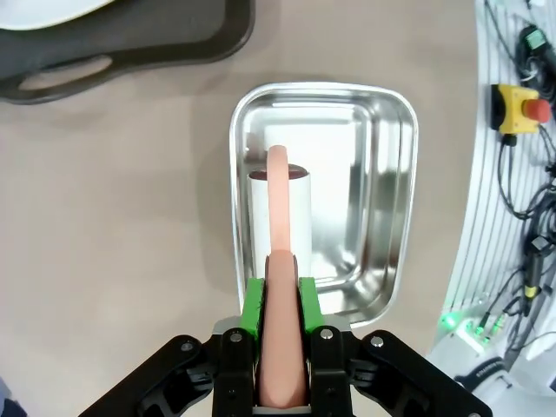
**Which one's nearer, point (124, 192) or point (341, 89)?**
Point (341, 89).

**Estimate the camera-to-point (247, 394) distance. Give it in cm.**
Around 7.8 cm.

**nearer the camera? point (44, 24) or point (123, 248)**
Point (44, 24).

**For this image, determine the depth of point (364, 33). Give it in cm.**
Around 22.3 cm.

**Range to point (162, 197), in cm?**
Around 23.8 cm.

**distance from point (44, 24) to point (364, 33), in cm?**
Around 25.2 cm.

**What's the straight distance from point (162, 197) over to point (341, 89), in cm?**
Around 15.6 cm.

